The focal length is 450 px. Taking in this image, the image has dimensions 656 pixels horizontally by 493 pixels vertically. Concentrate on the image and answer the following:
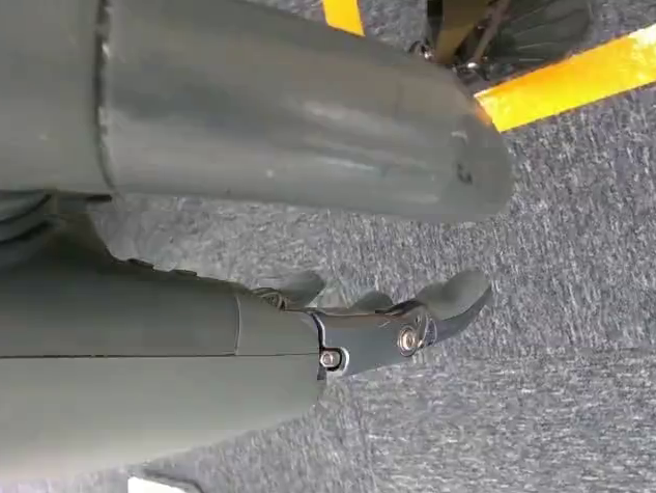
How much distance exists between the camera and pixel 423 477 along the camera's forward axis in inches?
27.73

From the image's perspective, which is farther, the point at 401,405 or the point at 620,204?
the point at 401,405

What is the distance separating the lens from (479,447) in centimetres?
64.2

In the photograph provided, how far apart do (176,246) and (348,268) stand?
0.461 metres

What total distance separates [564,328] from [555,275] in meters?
0.070

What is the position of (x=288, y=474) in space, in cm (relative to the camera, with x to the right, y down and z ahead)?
(-7.6, 45.0, 88.7)

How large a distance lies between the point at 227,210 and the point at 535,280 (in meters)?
0.601

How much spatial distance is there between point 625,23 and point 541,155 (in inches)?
6.61

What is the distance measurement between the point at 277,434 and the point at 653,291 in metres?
0.706

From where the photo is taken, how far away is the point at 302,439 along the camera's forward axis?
2.810ft

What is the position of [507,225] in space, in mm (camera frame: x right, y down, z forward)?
(242, -28, 584)

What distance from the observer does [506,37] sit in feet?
1.767

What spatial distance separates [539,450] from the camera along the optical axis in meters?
0.587

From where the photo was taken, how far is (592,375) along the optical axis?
538mm

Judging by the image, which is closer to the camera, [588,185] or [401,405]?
[588,185]

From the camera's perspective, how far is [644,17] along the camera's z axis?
0.469 meters

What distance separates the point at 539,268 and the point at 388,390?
1.046 feet

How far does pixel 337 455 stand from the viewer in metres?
0.809

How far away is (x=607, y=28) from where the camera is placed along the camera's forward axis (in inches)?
19.29

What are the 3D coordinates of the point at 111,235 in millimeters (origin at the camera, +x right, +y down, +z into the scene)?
(-545, -29, 1186)
